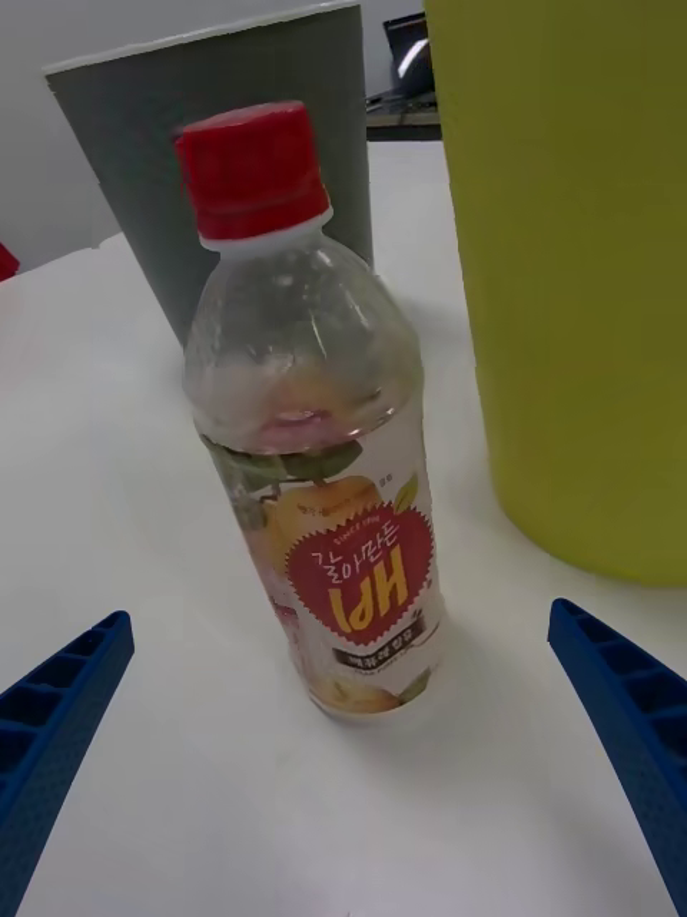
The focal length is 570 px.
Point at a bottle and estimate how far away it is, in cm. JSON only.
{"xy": [308, 396], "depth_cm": 13.7}
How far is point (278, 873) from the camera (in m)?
0.189
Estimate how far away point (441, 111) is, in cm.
19.4
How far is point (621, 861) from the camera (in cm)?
18.1
